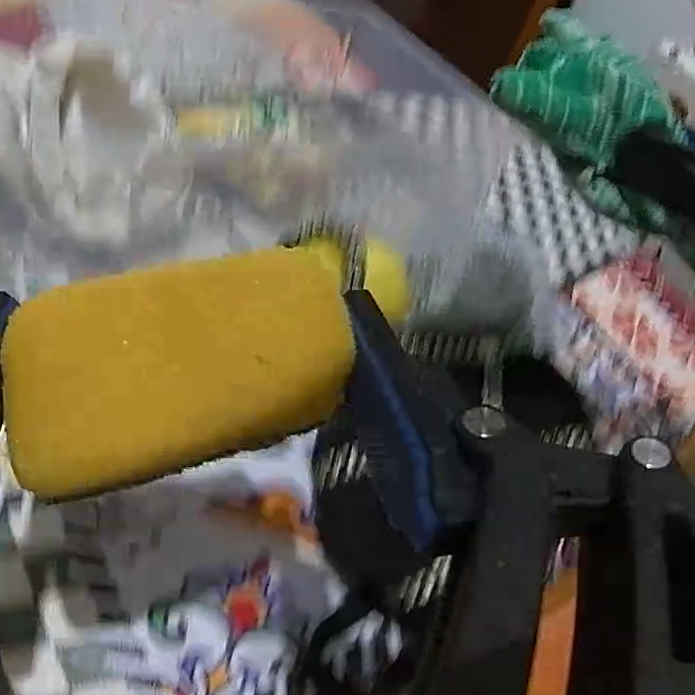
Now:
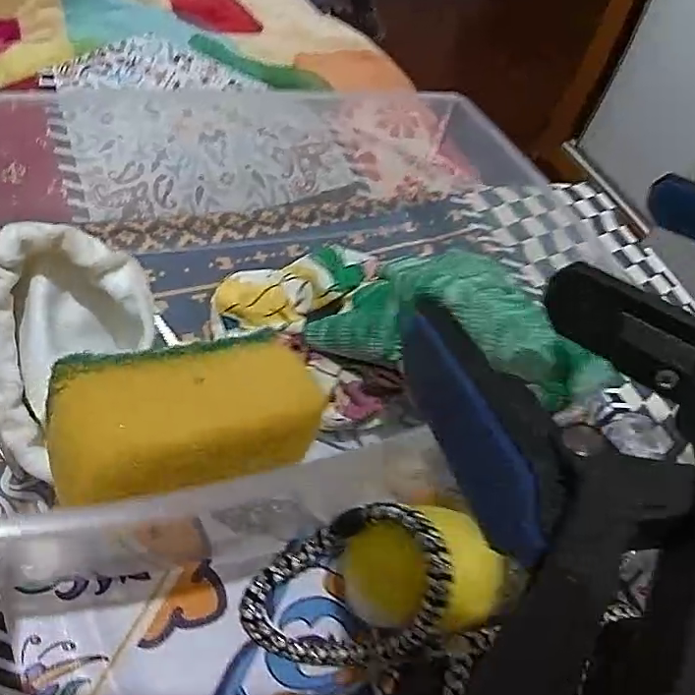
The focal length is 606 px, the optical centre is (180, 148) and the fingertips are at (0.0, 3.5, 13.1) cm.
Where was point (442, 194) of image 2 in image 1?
[357, 98]
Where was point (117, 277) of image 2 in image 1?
[140, 82]
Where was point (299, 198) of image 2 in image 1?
[241, 89]
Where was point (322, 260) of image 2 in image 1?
[258, 103]
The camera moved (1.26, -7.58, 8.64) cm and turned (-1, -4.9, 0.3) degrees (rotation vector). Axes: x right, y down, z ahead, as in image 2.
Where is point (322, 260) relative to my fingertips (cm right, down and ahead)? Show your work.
Match in image 1: (258, 103)
Lens distortion: small
Without the rotation = (258, 103) rotated by (1, 4.9, -0.3) degrees = (311, 91)
Shift in y = 91 - 260 = -169 px
Pixels from centre = 91 - 148 = -57 px
Depth = (focal length · move down - pixels from centre · move ahead) / shift = (606 · (-7.58) - (-57) · 8.64) / (-169) = (-4593.48 - (-492.48)) / (-169) = -4101 / (-169) = 24.3 cm
Right of the camera ≈ 5.9 cm
Down from the camera ≈ 4.6 cm
From the fingertips = (right, down, depth) - fingertips = (5.9, 4.6, 24.3) - (0.0, 3.5, 13.1) = (5.9, 1.1, 11.2) cm
Would closing now pinch that exact spot? no
